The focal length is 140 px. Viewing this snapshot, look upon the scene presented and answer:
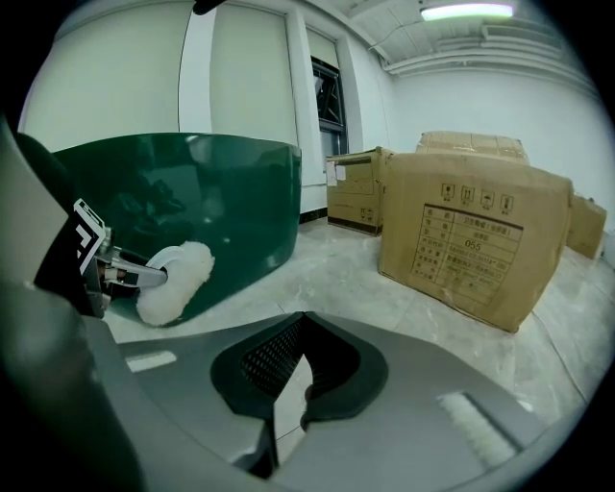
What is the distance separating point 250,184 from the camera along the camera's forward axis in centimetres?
40.4

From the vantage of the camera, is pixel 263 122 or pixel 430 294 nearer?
pixel 430 294

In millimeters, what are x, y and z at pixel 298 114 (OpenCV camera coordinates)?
(-72, -1168, 1066)

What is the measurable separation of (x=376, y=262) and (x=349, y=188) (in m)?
0.53

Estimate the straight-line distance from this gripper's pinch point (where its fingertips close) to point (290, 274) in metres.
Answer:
0.51

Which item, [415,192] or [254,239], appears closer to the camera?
[415,192]

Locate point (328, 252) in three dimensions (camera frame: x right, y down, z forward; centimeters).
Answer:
(11.5, 4.6, 75.7)

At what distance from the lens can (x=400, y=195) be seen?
38.2 cm

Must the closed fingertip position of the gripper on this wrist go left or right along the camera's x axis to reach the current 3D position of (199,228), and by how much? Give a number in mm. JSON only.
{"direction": "left", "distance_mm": 272}

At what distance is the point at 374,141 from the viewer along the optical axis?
1.57 metres

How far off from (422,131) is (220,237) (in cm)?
316.8

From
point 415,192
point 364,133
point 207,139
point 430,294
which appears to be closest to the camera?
point 207,139

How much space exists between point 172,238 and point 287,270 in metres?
0.45

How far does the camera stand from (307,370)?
0.26 metres

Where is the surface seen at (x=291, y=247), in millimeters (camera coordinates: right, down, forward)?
(-70, 19, 694)

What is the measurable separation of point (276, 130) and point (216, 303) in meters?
1.32

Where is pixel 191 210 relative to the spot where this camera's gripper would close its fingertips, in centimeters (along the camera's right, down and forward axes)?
(-27.7, -13.4, 19.5)

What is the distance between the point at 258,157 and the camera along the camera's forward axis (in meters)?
0.39

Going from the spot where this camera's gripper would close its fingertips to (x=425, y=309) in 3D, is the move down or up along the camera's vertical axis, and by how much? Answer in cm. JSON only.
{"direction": "down", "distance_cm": 15.3}

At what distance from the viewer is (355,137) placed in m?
1.50

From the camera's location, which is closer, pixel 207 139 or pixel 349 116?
pixel 207 139

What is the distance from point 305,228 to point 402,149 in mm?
2502

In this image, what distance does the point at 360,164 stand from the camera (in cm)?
76.5

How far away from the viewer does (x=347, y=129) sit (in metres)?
1.52

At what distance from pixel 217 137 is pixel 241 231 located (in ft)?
0.90

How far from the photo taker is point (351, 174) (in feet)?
2.78

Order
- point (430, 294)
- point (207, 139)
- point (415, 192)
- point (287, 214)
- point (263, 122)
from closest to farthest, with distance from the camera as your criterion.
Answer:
point (207, 139) < point (415, 192) < point (430, 294) < point (287, 214) < point (263, 122)
